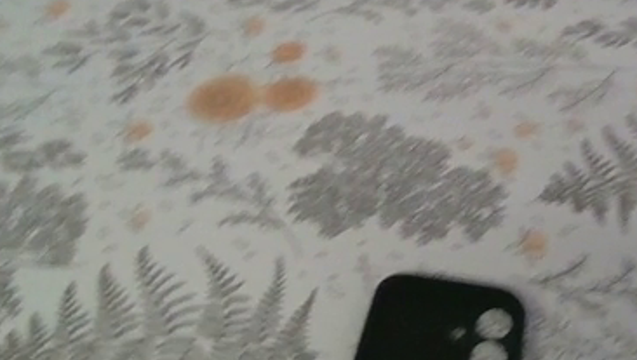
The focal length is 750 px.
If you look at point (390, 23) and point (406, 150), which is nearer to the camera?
point (406, 150)

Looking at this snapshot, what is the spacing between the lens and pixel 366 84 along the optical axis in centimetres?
47.4

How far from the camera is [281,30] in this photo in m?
0.515

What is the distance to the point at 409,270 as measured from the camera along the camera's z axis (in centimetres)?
38.7

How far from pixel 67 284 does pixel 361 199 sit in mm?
153

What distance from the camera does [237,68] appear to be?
0.496 m

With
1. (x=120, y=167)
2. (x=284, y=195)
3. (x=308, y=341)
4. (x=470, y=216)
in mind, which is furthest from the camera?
(x=120, y=167)

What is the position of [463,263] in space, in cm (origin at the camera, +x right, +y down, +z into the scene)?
(7.6, 4.3, 38.4)

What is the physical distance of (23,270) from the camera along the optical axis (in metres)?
0.420

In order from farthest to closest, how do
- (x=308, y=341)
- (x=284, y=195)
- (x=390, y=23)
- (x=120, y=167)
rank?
(x=390, y=23)
(x=120, y=167)
(x=284, y=195)
(x=308, y=341)

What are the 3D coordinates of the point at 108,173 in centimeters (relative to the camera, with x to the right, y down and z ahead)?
(-11.4, -0.5, 45.5)

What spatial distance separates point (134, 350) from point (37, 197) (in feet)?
0.390

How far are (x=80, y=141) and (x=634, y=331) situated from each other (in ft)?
1.082

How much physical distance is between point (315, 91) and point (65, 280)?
175 millimetres

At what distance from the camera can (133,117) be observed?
48.1 cm

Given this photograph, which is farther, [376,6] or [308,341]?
[376,6]

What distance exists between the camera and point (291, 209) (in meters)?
0.421

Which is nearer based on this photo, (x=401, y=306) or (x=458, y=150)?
(x=401, y=306)

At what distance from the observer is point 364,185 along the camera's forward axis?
424 millimetres

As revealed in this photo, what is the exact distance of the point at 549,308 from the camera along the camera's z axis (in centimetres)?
36.1

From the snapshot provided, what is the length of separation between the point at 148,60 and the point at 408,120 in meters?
0.176

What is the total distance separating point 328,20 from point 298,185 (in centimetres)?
14.2

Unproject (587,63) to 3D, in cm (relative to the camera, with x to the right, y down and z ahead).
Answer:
(17.4, -7.6, 46.2)
